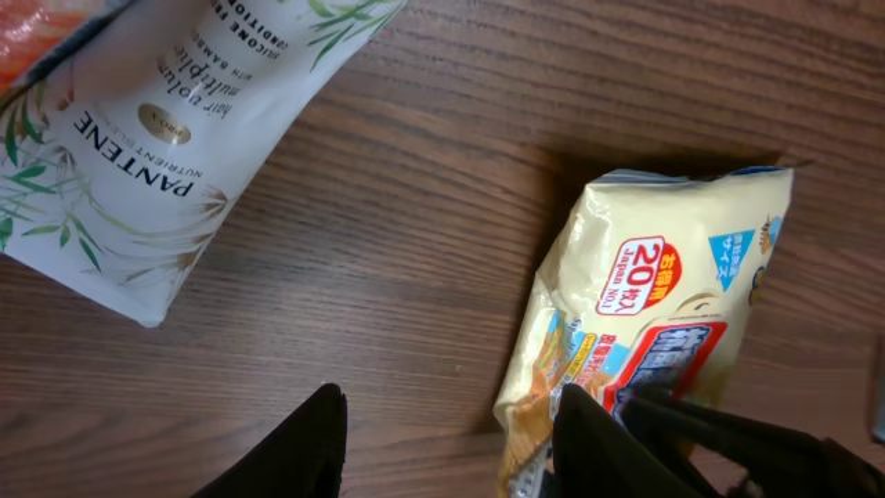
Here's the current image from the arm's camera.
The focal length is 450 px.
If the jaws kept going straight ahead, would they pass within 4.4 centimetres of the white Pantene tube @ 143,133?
no
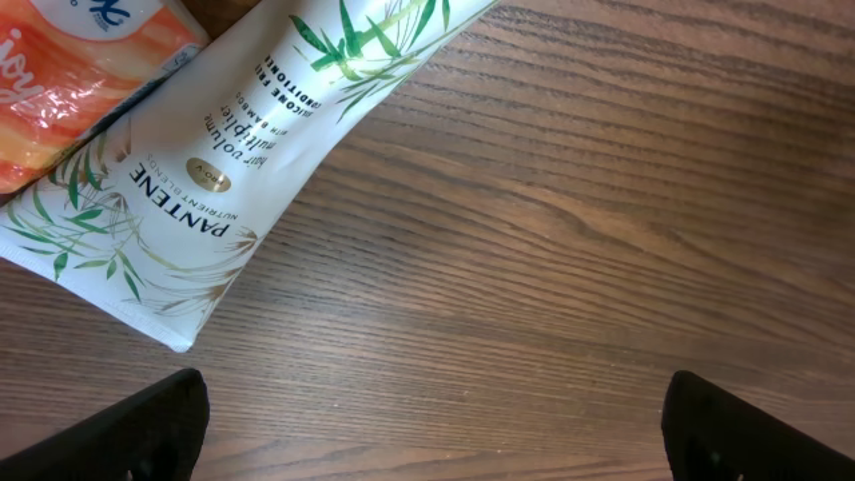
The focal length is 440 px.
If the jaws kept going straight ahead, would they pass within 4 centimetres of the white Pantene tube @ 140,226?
no
